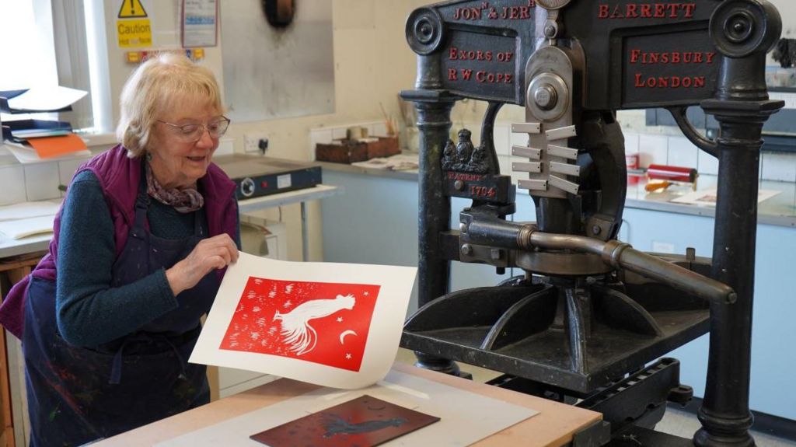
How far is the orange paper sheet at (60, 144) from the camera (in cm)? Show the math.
Edges: (33, 149), (85, 142)
True span ≈ 19.3 cm
Span in pixels = √((85 − 33)² + (149 − 142)²) = 52 px
Focal length ≈ 910 px
Distance from the camera = focal length × true span / span in pixels = 910 × 19.3 / 52 = 337.8 cm
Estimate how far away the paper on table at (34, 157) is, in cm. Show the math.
Edges: (0, 149), (88, 155)
True span ≈ 32.0 cm
Span in pixels = √((88 − 0)² + (155 − 149)²) = 88 px
Distance from the camera = focal length × true span / span in pixels = 910 × 32.0 / 88 = 330.9 cm
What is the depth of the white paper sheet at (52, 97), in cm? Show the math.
Edges: (6, 100), (85, 97)
True span ≈ 29.0 cm
Span in pixels = √((85 − 6)² + (100 − 97)²) = 79 px
Distance from the camera = focal length × true span / span in pixels = 910 × 29.0 / 79 = 334.1 cm
